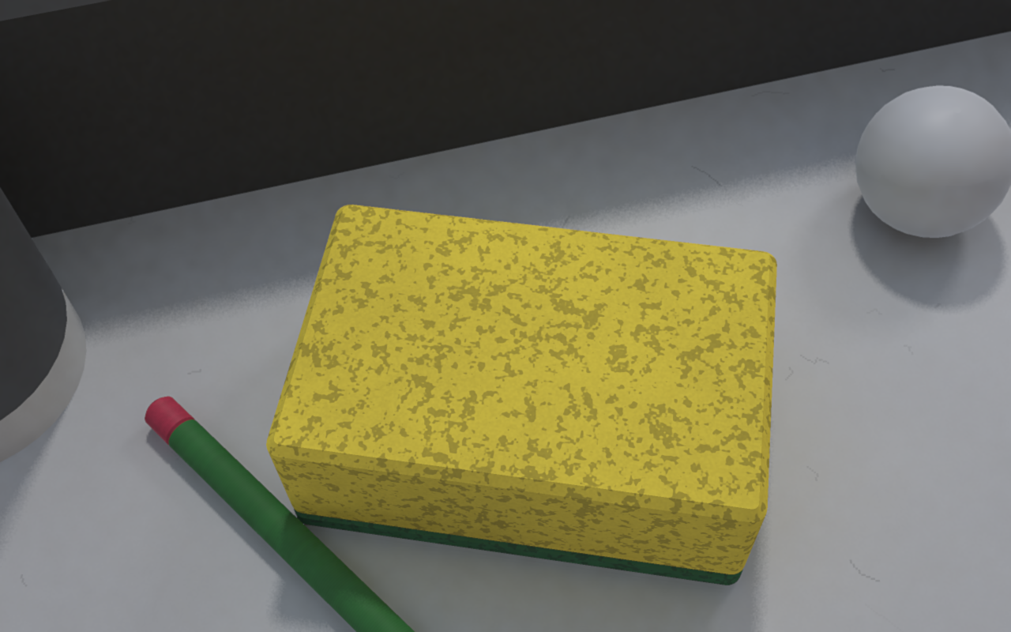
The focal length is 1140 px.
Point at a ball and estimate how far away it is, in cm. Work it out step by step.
Location: (934, 161)
Edge pixels: (933, 86), (933, 237)
Size in the image = 237 - 86 = 151 px
True size: about 3.9 cm
Distance from the camera = focal length * true size / size in the image = 1140 * 3.9 / 151 = 29.4 cm
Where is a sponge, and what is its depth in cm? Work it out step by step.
Location: (534, 393)
Edge pixels: (293, 353), (770, 422)
Size in the image = sqrt((770 - 293)^2 + (422 - 353)^2) = 482 px
True size: about 10.4 cm
Distance from the camera = focal length * true size / size in the image = 1140 * 10.4 / 482 = 24.6 cm
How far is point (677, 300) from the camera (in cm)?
25.8
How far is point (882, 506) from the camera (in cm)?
27.2
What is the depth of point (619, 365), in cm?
24.9
